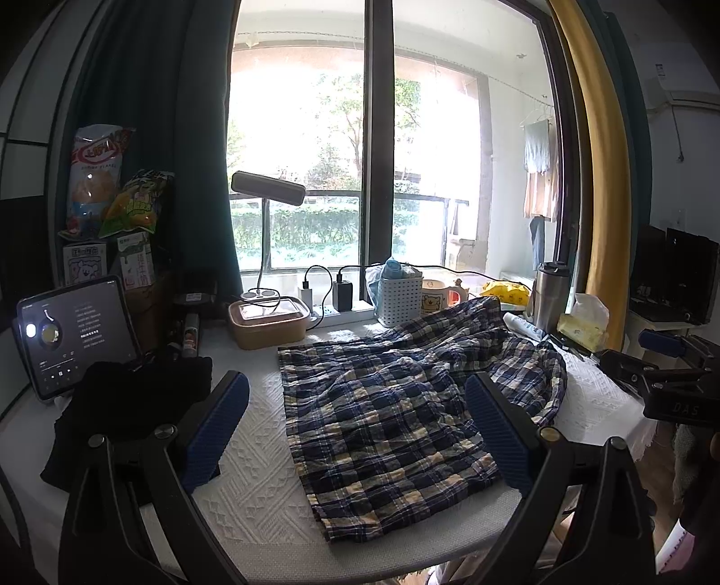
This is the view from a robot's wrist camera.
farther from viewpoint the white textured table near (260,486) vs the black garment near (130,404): the black garment
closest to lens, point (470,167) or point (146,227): point (146,227)
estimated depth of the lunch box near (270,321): 52 centimetres
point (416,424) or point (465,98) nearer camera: point (416,424)
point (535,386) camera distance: 32 centimetres
